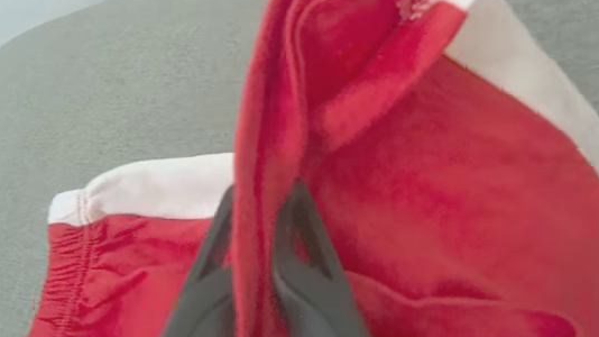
Question: What depth would a depth sensor at the camera report for pixel (11, 247)? (in millimetres) Roughly is fine.
Answer: That's 383 mm.

Question: I'd like the distance from the camera to pixel (16, 202). (in millimetres) Roughly is fine.
Answer: 415 mm from the camera.

Question: Distance of pixel (196, 52) from the lens? (in millimetres) Roughly is fine.
Answer: About 386 mm.

Question: Looking at this photo, is pixel (22, 181) farther from the camera than pixel (10, 271)? True or false?
Answer: true

Question: What distance is pixel (104, 126) from the camera at? (in millimetres) Roughly is fine.
Answer: 399 mm from the camera.

